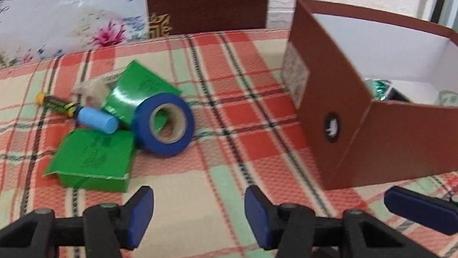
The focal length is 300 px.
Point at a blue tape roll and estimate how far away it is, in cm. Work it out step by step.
Pixel: (180, 115)
Opposite edges: (149, 97), (177, 153)
Size in the image = sqrt((177 - 149)^2 + (153 - 97)^2) = 63 px
Real size: about 5.8 cm
Depth = focal length * real size / size in the image = 300 * 5.8 / 63 = 27.6 cm
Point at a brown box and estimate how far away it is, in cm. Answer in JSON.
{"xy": [362, 140], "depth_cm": 20.3}
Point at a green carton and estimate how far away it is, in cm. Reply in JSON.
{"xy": [91, 160], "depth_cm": 24.7}
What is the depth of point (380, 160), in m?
0.222
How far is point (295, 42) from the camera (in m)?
0.317
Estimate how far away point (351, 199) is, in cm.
24.1
